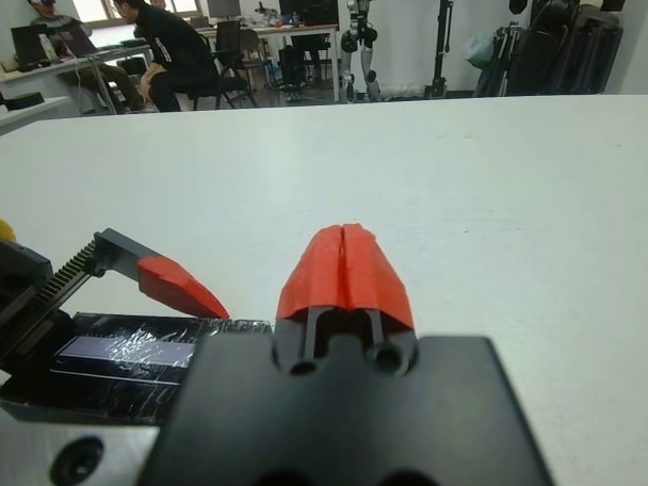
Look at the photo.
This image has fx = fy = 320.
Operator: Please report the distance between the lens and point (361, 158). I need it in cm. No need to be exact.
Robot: 34 centimetres.
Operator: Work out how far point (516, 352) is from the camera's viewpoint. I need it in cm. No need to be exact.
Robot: 14 centimetres.
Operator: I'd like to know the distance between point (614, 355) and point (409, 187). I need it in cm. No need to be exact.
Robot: 18 centimetres.
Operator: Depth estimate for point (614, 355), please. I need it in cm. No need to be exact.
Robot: 13 centimetres.
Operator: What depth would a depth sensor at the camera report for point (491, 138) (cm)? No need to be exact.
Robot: 34 centimetres.
